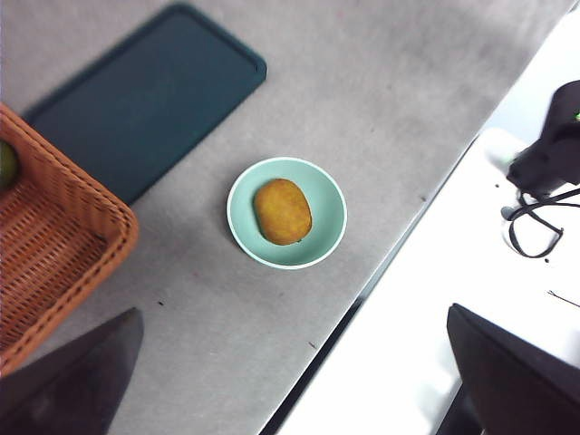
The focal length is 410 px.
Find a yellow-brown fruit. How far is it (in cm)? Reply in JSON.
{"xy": [282, 211], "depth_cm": 42.8}
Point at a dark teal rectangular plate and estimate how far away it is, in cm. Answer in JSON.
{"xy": [145, 95], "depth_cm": 49.7}
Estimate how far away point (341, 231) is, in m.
0.425
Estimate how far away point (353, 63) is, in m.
0.563
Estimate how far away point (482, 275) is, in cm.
46.9
